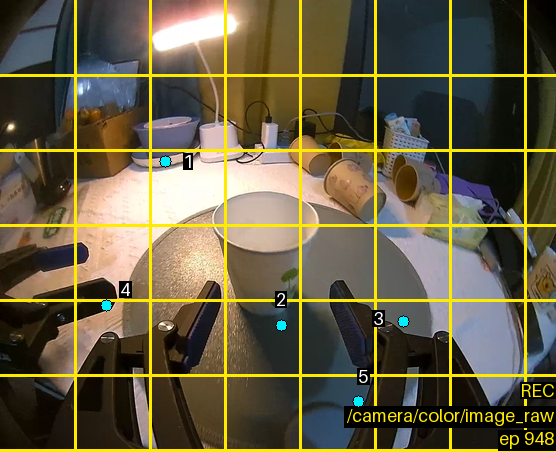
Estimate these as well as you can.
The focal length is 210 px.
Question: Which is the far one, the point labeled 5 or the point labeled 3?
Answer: point labeled 3

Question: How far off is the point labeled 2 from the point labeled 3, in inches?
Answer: 4.5

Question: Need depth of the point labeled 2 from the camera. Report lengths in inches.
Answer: 6.3

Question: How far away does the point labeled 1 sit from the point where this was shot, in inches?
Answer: 15.8

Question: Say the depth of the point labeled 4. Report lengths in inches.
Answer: 3.3

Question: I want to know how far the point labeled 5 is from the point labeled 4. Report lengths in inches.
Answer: 6.8

